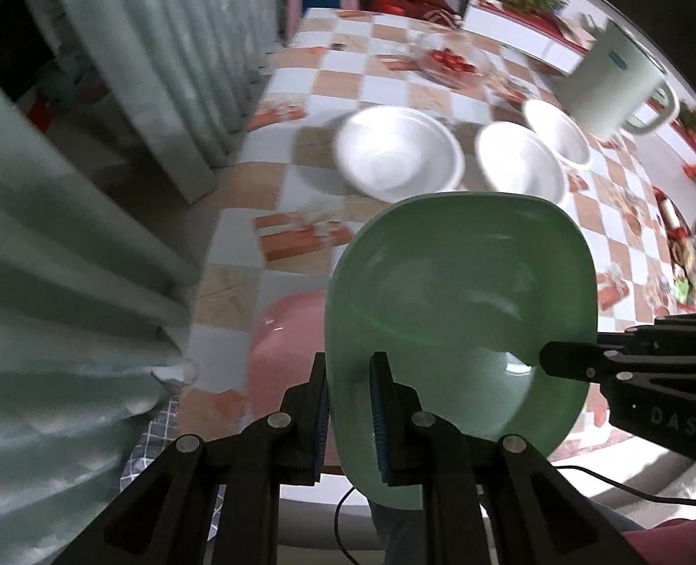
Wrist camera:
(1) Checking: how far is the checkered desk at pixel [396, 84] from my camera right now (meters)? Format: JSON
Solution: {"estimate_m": 0.356}
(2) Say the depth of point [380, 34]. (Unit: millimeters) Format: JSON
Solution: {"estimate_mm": 398}
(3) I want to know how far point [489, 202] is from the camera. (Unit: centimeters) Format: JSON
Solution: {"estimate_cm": 11.3}
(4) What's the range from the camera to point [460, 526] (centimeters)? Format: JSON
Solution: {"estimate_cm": 4.1}
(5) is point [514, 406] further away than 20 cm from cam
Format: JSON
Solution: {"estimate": false}
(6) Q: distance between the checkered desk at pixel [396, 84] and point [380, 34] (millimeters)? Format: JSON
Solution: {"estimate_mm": 169}
